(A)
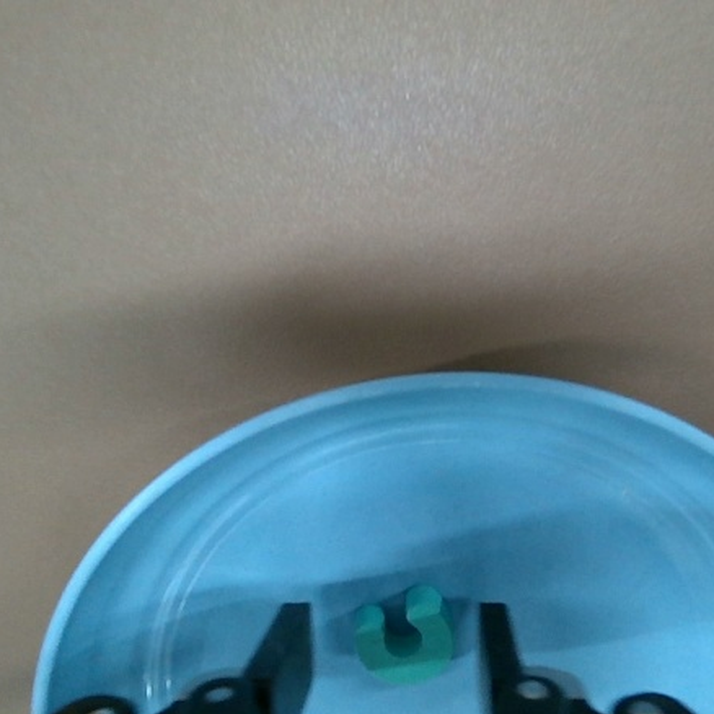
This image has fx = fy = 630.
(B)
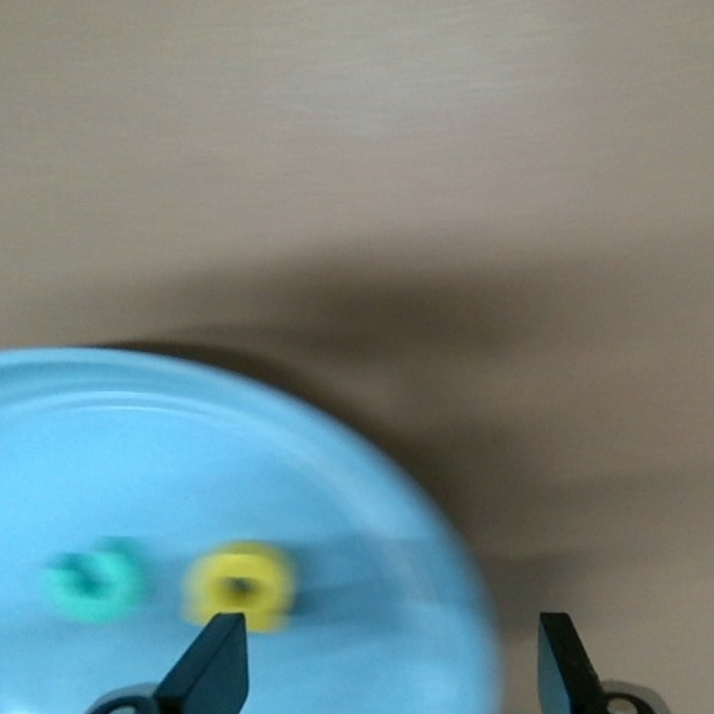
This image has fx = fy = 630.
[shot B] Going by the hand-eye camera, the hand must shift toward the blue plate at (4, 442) up.
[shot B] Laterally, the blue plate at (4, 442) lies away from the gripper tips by 10.3 cm left.
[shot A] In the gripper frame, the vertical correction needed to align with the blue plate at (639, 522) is 3.2 cm up.
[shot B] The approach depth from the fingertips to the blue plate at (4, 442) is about 0.6 cm.
